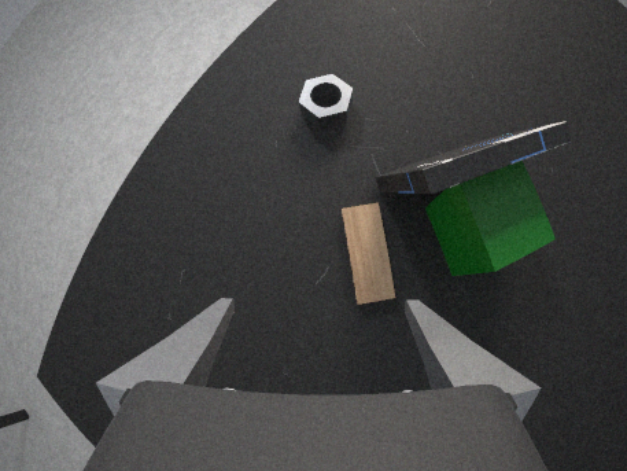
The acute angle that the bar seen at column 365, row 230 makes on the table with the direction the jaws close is 81 deg.
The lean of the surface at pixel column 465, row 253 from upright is 0 deg.
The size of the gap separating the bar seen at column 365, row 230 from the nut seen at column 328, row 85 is 7 cm.
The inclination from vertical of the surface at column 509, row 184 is 90 deg.
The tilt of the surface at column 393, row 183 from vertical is 0 deg.
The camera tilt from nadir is 10 deg.
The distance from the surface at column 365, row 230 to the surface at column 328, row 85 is 12 cm.
